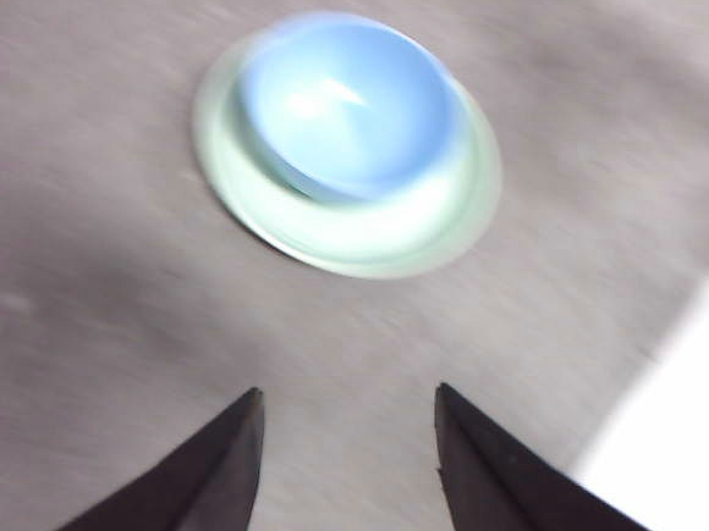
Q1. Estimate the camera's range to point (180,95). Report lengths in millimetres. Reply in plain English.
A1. The depth of point (180,95) is 382mm.

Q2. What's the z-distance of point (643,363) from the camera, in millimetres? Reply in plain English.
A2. Point (643,363) appears at a camera distance of 394mm.

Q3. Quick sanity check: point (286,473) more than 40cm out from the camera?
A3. no

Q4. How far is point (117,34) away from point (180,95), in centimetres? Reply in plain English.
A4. Point (180,95) lies at a distance from point (117,34) of about 6.3cm.

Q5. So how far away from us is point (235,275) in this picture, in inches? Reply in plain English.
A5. Along the camera's viewing axis, point (235,275) is 13.4in out.

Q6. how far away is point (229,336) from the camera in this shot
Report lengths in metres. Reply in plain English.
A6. From the lens, point (229,336) is about 0.323m away.

